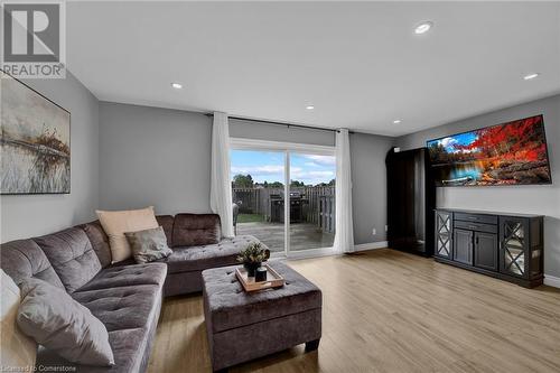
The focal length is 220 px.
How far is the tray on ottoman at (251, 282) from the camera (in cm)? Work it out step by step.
Endpoints: (237, 280), (282, 277)
Actual span ≈ 36.5 cm
Span in pixels = √((282 − 237)² + (280 − 277)²) = 45 px
Distance = focal length × actual span ÷ span in pixels = 220 × 36.5 ÷ 45 = 178.4 cm
